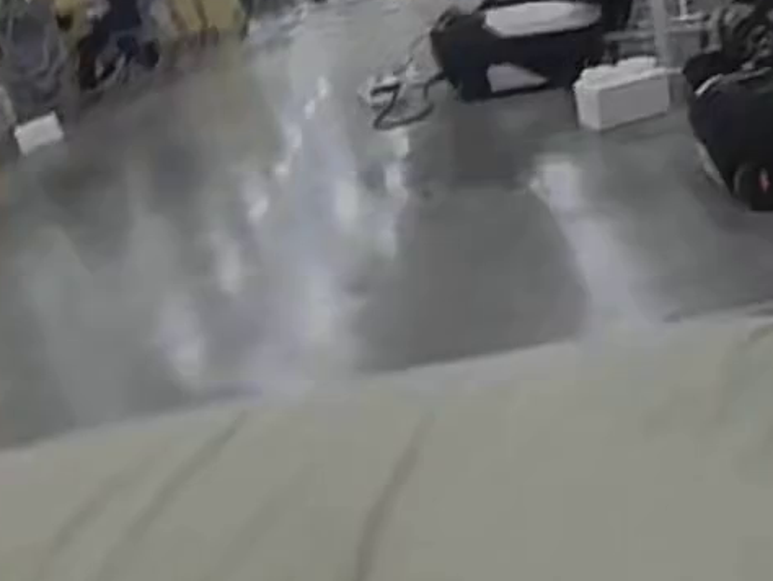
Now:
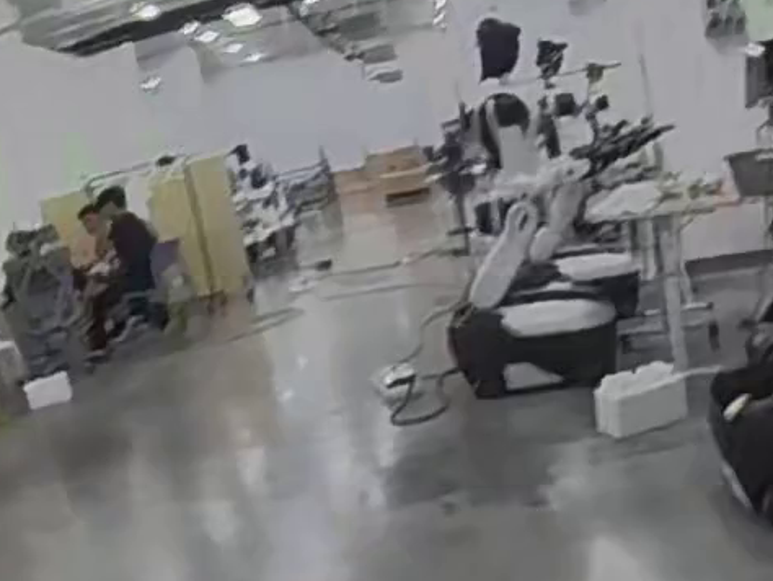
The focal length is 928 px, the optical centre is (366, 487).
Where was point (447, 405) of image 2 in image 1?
[432, 109]
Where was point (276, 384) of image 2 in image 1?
[272, 112]
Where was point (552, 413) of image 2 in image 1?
[538, 114]
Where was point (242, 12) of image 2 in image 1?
out of view
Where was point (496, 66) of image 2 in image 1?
out of view
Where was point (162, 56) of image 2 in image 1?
out of view
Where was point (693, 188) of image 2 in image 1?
out of view
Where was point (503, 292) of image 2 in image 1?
out of view
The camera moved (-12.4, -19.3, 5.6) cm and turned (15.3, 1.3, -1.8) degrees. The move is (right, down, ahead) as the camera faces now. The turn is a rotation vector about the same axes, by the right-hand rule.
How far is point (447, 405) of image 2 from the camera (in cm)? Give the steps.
Same point in image 1: (432, 109)
Lens distortion: too large to triangulate
Estimated depth ≈ 397.3 cm
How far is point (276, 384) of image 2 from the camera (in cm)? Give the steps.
Same point in image 1: (272, 112)
Lens distortion: too large to triangulate
Estimated depth ≈ 501.4 cm
